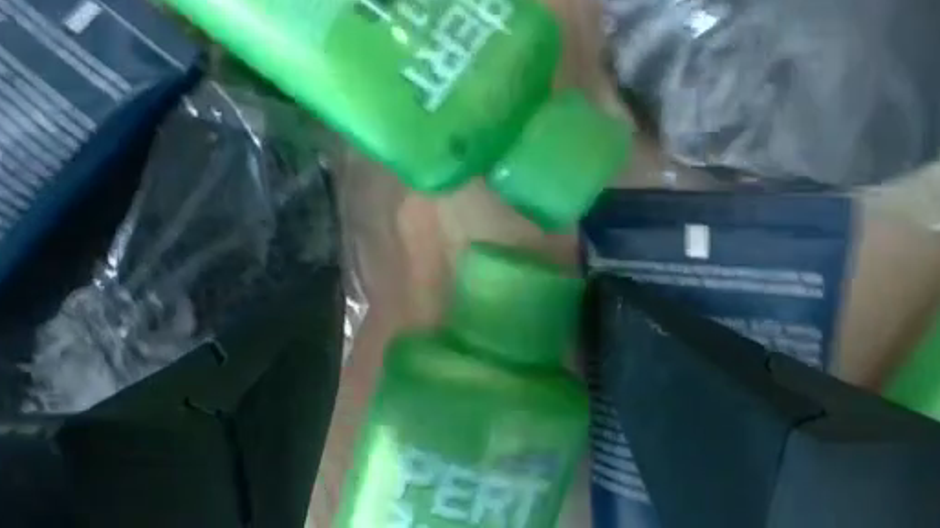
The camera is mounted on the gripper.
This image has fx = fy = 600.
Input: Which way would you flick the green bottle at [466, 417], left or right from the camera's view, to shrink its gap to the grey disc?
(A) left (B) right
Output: B
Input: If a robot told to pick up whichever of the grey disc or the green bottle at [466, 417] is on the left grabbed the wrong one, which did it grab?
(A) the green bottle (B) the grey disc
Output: B
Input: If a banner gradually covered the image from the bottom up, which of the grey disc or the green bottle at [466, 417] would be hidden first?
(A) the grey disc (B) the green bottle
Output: B
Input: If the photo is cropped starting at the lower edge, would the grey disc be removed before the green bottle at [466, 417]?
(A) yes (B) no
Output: B
